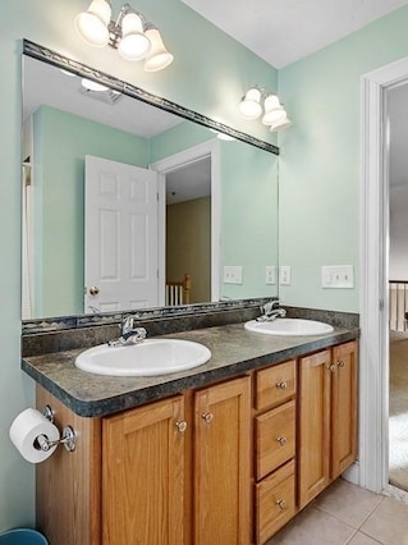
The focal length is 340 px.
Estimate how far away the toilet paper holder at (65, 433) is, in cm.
94.4
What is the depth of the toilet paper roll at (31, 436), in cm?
94.7
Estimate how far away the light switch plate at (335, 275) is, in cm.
190.5
